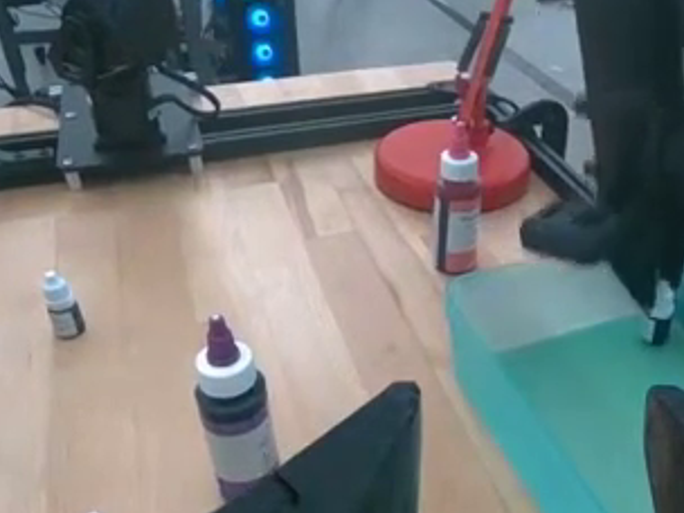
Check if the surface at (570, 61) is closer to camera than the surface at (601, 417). No
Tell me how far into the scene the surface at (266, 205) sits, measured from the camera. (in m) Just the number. 0.678
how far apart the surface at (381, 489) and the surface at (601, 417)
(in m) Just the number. 0.400
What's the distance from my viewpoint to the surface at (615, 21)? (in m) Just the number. 0.379
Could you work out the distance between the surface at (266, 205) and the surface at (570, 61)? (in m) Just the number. 2.966
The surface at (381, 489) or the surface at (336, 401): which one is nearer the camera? surface at (381, 489)
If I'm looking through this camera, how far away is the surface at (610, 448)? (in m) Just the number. 0.417
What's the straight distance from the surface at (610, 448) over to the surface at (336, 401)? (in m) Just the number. 0.173
